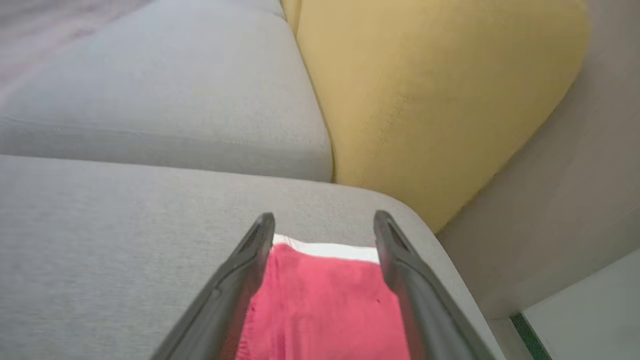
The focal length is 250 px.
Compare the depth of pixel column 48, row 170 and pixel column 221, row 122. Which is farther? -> Pixel column 221, row 122
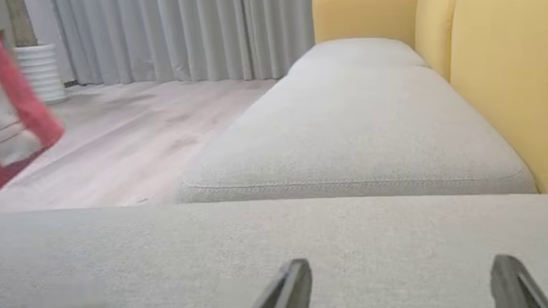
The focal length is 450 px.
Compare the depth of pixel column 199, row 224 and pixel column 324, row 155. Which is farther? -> Pixel column 324, row 155
